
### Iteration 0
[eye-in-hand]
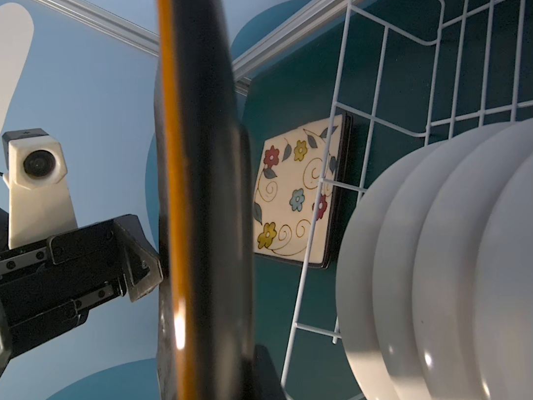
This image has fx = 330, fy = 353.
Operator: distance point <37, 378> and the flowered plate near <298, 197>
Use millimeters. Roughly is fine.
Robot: about 661 mm
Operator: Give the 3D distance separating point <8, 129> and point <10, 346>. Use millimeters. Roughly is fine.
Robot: about 598 mm
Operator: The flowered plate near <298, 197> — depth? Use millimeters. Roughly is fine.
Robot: about 552 mm

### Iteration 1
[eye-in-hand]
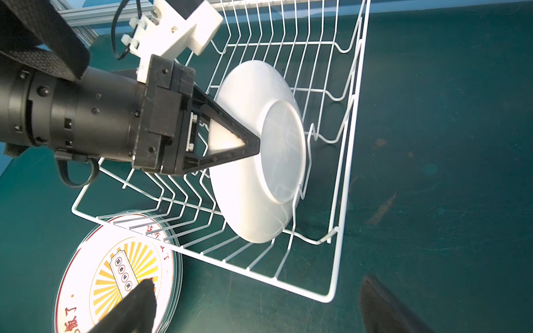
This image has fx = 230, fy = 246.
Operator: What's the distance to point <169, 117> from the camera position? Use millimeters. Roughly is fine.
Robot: about 155 mm
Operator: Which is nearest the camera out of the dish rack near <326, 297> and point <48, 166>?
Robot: the dish rack near <326, 297>
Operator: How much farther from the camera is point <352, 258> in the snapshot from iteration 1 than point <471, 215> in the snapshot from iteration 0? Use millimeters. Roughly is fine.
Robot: 133 mm
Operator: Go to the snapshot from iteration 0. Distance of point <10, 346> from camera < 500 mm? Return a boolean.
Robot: true
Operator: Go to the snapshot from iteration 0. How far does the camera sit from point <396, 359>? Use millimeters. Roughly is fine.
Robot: about 192 mm
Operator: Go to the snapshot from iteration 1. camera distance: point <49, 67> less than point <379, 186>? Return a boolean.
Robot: true
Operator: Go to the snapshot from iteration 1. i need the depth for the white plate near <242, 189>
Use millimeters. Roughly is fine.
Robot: about 220 mm
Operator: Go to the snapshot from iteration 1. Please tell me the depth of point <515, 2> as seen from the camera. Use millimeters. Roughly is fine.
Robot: about 402 mm
